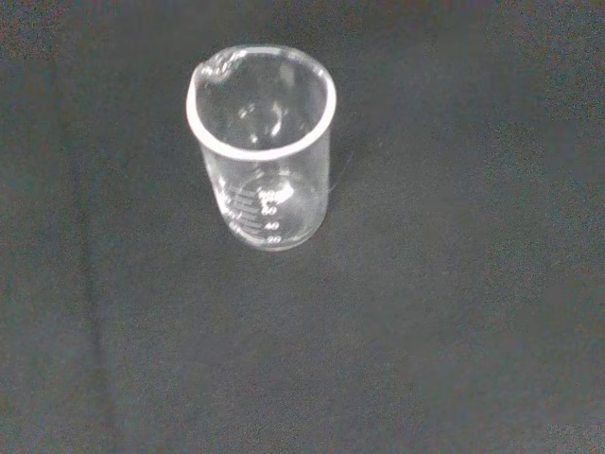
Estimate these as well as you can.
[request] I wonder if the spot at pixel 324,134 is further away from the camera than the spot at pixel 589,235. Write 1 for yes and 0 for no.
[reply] 0
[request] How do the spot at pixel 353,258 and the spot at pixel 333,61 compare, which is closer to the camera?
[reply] The spot at pixel 353,258
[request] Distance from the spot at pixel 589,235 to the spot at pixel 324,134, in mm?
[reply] 143 mm
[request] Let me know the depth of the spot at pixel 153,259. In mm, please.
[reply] 268 mm
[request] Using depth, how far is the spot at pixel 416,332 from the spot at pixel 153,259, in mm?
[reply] 123 mm
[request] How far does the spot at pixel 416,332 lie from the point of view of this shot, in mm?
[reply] 247 mm
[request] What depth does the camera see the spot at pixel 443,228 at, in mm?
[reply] 272 mm
